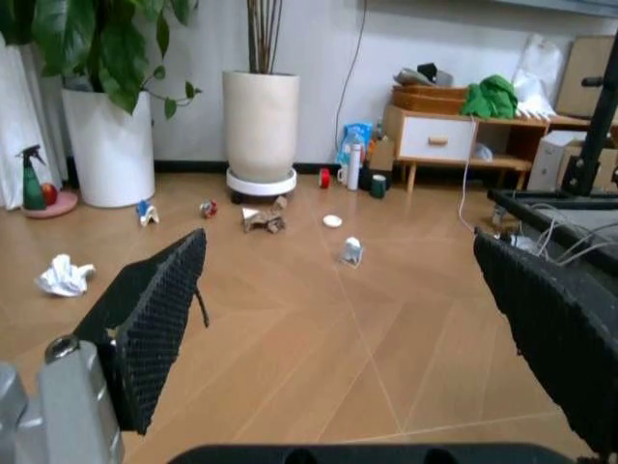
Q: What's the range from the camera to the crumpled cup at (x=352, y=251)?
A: 126.2 cm.
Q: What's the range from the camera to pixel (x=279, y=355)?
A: 86.3 cm.
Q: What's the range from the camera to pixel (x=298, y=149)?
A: 213.4 cm.
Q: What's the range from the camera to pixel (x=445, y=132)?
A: 191.8 cm.
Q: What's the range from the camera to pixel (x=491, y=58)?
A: 217.5 cm.
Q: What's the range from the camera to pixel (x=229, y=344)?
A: 88.1 cm.
